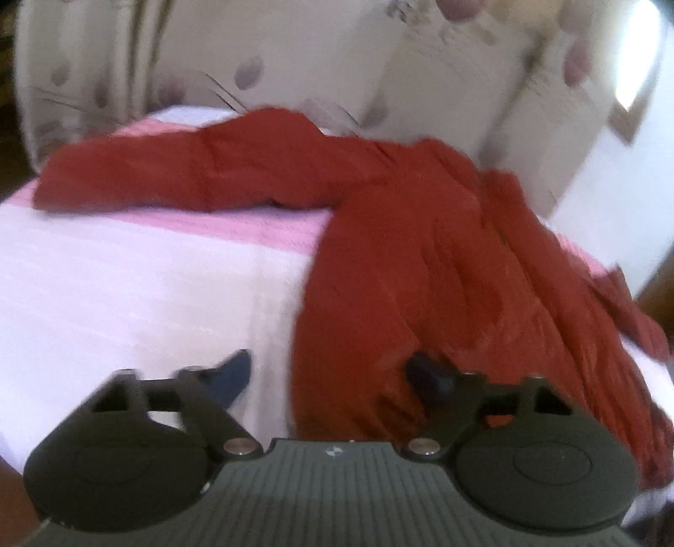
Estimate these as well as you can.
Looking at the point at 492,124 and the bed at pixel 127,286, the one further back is the point at 492,124.
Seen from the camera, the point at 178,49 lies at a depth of 41.4 cm.
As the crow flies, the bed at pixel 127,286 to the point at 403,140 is 54.0 cm.
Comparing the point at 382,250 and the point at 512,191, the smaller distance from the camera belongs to the point at 382,250.
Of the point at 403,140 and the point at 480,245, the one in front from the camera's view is the point at 480,245.
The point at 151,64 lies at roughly 41.4 cm from the camera.
